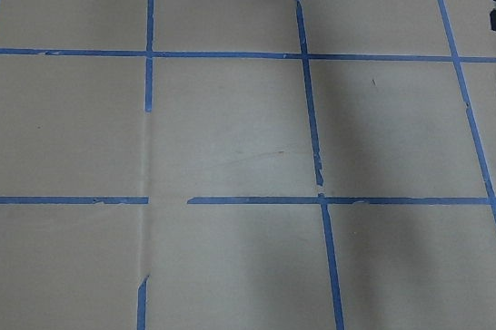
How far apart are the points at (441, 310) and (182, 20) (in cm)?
55.4
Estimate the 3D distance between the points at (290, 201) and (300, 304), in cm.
13.6
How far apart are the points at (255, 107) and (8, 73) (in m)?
0.371
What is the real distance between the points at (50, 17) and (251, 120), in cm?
35.7
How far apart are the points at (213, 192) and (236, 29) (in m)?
0.279
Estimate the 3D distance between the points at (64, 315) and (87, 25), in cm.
44.0
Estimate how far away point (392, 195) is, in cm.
87.3
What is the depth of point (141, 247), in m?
0.822
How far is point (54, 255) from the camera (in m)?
0.809
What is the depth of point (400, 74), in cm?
97.6
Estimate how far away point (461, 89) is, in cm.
96.3
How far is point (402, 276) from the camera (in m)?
0.817
